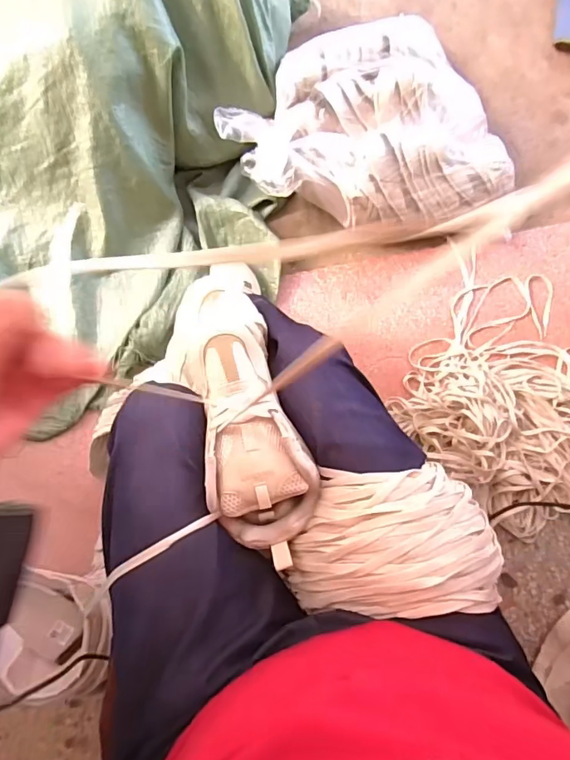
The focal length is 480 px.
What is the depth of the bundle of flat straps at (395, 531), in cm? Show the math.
Opposite edges: (290, 548), (501, 548)
True size ≈ 18.7 cm
Size in pixels = 501 - 290 = 211 px
Depth = focal length * true size / size in pixels = 480 * 18.7 / 211 = 42.5 cm
